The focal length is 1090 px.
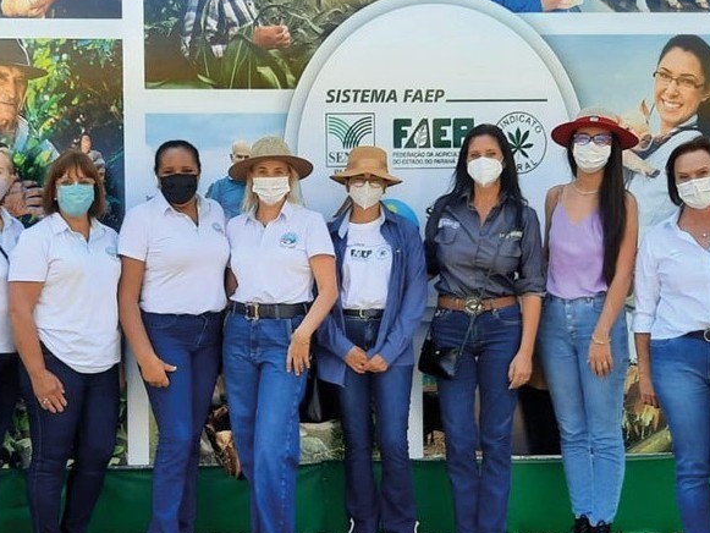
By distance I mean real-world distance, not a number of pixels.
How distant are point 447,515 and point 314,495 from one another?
2.07 feet

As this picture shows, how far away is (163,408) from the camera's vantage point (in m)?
4.42

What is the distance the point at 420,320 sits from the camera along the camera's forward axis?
15.2 feet

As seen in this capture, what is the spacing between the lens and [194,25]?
4.97 metres

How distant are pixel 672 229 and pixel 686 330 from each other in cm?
41

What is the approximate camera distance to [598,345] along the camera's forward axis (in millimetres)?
4502

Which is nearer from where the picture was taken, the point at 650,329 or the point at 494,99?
the point at 650,329

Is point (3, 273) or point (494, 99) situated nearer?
point (3, 273)

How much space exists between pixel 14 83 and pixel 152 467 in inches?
72.8

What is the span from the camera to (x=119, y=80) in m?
4.95

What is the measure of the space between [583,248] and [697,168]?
0.59 m

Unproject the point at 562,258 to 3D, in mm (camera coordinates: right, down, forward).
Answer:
(869, -33, 4587)

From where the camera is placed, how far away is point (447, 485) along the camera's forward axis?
5108 millimetres

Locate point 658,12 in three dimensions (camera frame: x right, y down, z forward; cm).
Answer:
(142, -119, 517)

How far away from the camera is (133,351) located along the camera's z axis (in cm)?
434

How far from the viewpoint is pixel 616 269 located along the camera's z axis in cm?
453

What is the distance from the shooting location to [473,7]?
5.09 metres

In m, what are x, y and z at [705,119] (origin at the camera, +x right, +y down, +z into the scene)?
(1.66, -0.70, 5.20)

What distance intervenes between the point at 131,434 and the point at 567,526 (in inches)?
81.6

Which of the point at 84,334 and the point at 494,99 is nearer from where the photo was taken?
the point at 84,334

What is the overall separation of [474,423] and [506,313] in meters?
0.49
